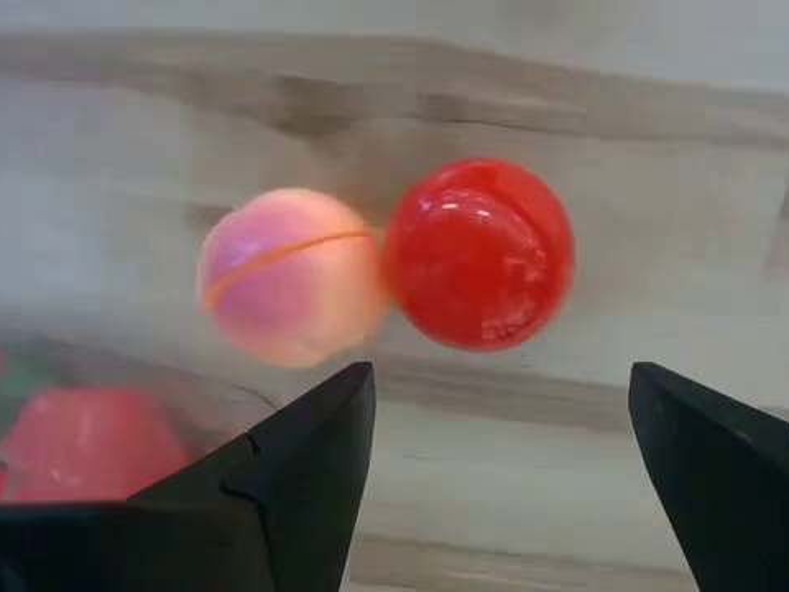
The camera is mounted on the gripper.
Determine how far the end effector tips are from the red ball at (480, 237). 4.4 centimetres.
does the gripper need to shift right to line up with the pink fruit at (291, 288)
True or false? False.
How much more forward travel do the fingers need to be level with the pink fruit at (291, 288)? 3.7 centimetres.
